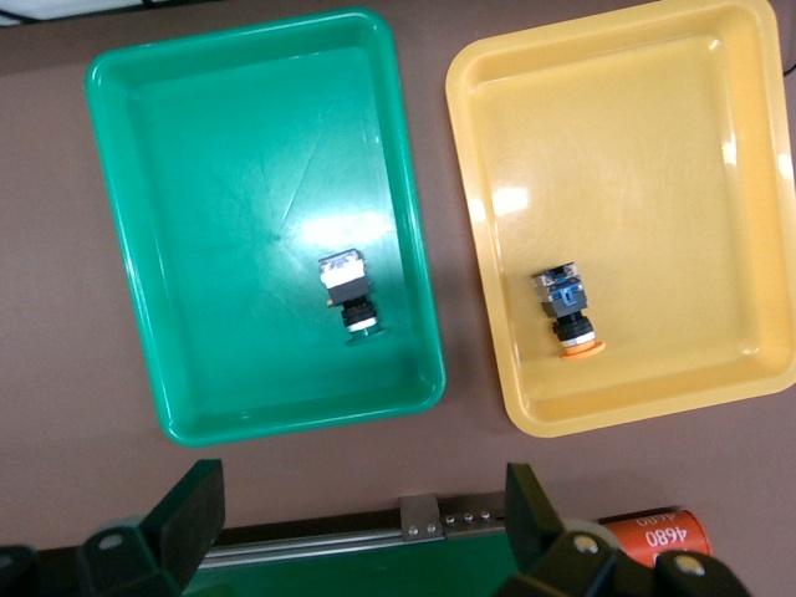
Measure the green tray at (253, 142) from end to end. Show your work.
True size ≈ 33.4 cm
Opposite edges: (233, 30), (300, 429)
Size in pixels = √((300 - 233)² + (429 - 30)²) = 405 px
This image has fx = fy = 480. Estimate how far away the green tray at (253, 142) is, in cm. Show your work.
Distance from the camera = focal length · true size / size in pixels = 480 · 33.4 / 405 = 39.6 cm
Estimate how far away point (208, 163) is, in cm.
41.5
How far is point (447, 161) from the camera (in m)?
0.414
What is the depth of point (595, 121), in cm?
40.9
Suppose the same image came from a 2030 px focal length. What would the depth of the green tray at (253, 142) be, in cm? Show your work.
Distance from the camera = focal length · true size / size in pixels = 2030 · 33.4 / 405 = 167.4 cm
